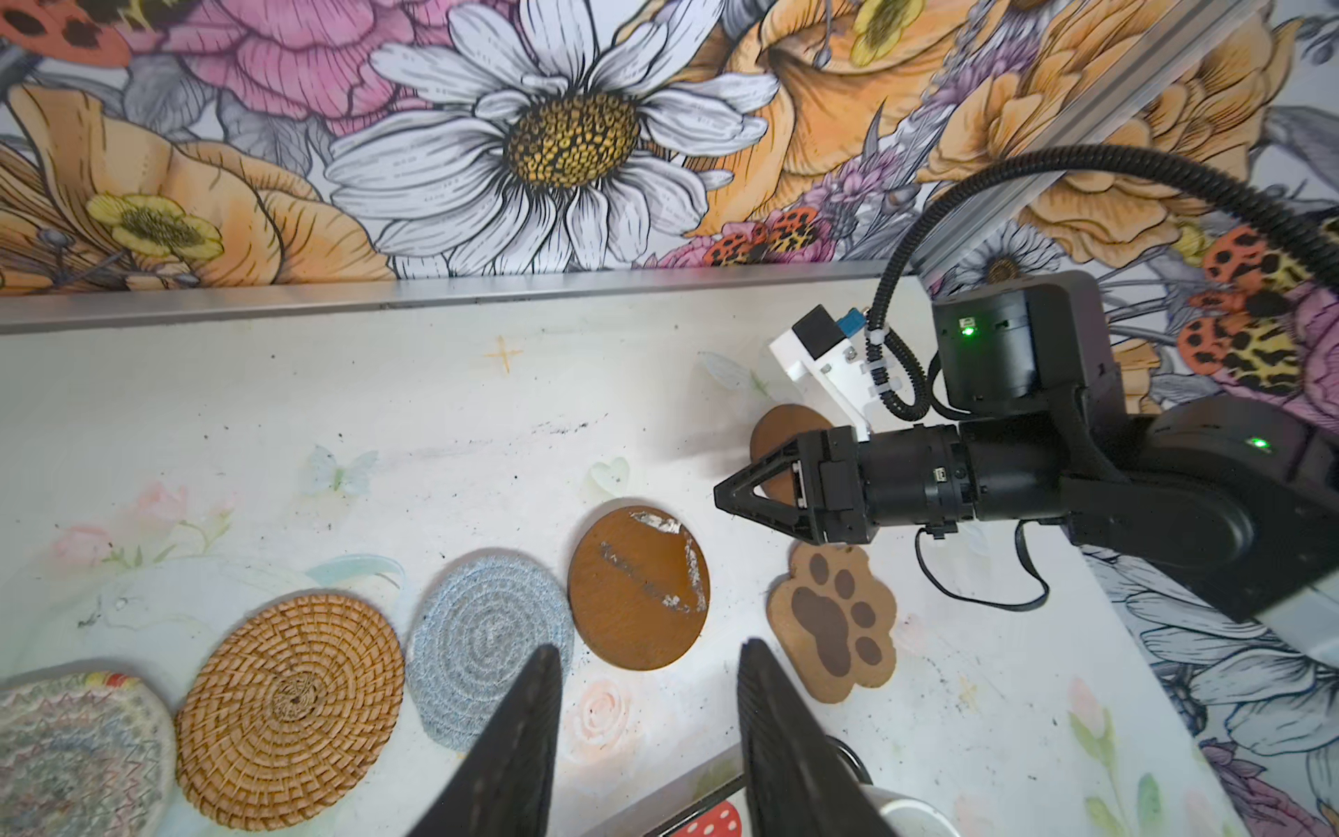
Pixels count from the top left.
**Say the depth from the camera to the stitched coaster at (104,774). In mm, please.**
233

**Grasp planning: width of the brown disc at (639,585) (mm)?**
110

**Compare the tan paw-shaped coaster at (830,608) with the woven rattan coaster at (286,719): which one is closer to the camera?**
woven rattan coaster

